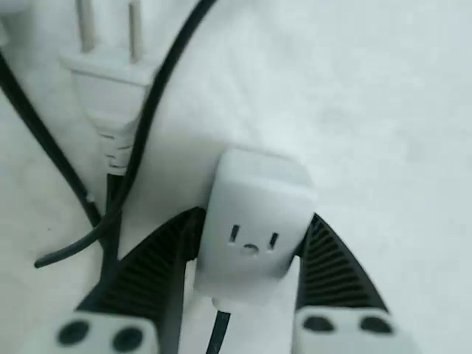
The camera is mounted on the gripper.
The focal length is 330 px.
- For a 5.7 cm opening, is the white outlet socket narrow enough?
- Yes.
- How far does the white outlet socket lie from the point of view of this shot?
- 11.2 cm.
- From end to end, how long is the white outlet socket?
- 5.7 cm.
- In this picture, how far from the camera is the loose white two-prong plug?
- 10.8 cm.
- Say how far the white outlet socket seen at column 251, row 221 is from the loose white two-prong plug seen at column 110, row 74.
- 6.6 cm.
